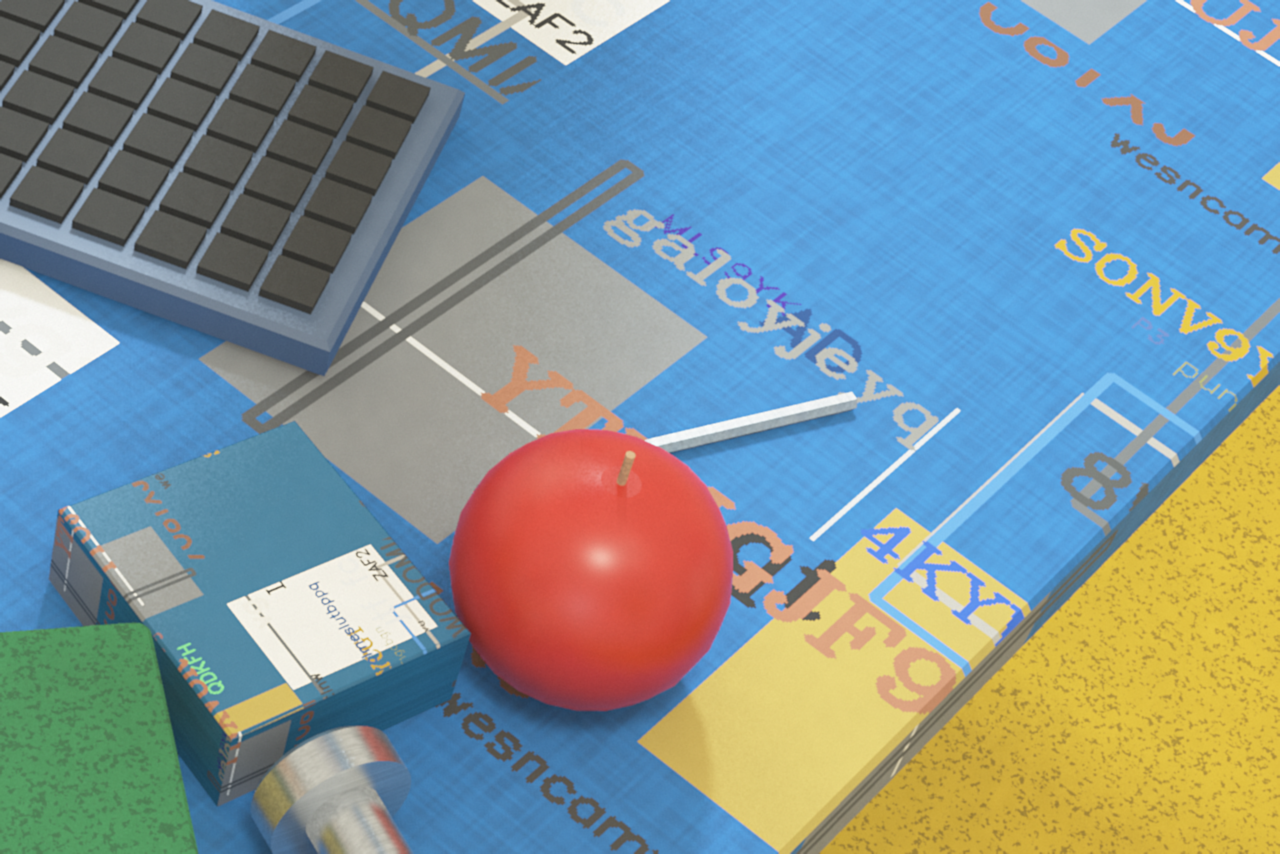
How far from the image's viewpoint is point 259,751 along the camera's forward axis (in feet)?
2.273

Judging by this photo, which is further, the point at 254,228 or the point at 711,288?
the point at 711,288

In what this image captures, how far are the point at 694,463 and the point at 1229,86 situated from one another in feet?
1.008

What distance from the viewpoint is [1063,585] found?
83.5 centimetres

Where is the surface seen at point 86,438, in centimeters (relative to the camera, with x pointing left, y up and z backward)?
(15.1, -0.3, -77.3)

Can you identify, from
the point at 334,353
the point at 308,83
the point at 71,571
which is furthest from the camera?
the point at 308,83

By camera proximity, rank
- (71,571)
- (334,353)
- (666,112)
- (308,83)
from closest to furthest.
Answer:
1. (71,571)
2. (334,353)
3. (308,83)
4. (666,112)

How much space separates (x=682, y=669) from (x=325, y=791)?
0.103 m

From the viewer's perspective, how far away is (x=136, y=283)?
803 mm

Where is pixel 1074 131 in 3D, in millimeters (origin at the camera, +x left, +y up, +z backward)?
(-150, 102, -976)

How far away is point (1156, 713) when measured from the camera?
1.958 meters

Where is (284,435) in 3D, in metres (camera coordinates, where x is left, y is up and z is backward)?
(0.094, -0.002, -0.751)

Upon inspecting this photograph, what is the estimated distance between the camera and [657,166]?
91.1 cm

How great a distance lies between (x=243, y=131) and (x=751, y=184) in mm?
169

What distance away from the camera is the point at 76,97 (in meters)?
0.847

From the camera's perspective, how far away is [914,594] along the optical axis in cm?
80.6

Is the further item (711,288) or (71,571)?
(711,288)

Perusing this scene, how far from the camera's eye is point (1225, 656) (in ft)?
6.599

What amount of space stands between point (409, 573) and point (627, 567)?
0.062 m

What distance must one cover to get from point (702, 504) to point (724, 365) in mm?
136

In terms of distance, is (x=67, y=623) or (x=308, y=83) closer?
(x=67, y=623)

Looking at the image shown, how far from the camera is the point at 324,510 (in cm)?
73.6

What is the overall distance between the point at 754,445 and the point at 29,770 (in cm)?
26.4
